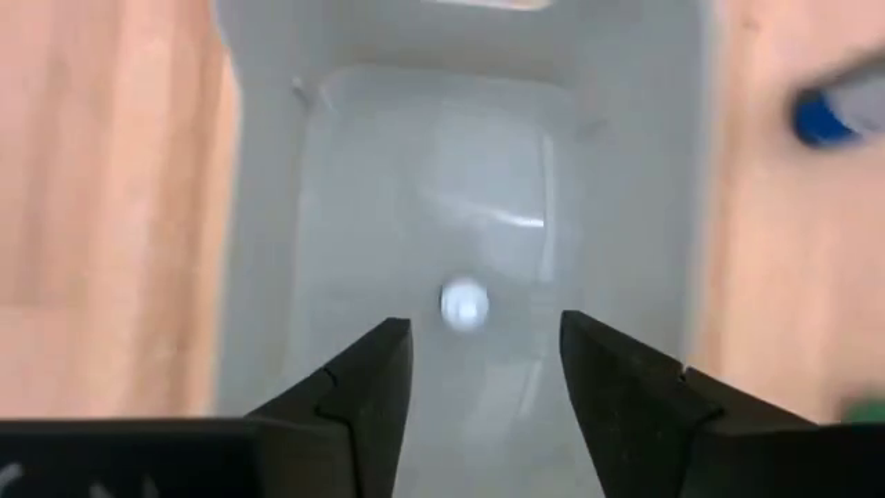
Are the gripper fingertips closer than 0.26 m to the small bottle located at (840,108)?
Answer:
Yes
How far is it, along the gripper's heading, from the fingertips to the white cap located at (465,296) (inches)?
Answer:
Roughly 1.7 in.
